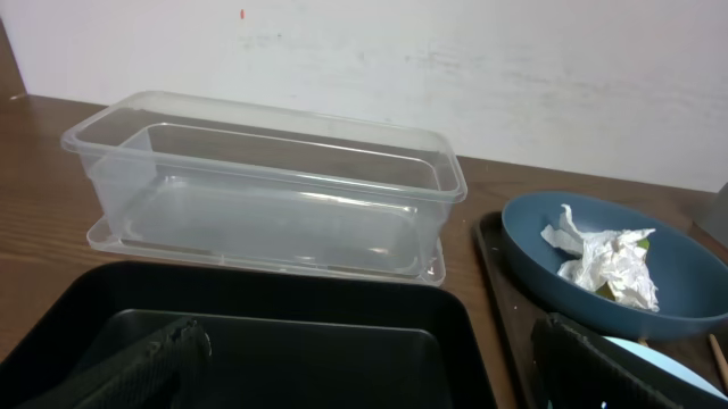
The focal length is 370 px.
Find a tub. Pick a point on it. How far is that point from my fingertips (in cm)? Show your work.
Where the fingertips would meet: at (363, 335), depth: about 9.5 cm
Tub: at (273, 181), depth: about 28.6 cm
Forward = object depth - fingertip depth = 28.6 - 9.5 = 19.1 cm
Right of the fingertips: about -7.1 cm
Down from the fingertips: about -5.2 cm
Distance = sqrt(forward^2 + right^2 + down^2) = sqrt(19.1^2 + (-7.1)^2 + (-5.2)^2) = 21.0 cm
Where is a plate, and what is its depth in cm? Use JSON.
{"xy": [683, 273], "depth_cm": 36.0}
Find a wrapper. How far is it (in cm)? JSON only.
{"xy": [602, 261], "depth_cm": 33.4}
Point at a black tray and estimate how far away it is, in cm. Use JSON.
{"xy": [262, 340], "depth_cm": 27.0}
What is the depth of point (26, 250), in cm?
31.5
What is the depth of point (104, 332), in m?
0.257
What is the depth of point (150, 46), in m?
0.536
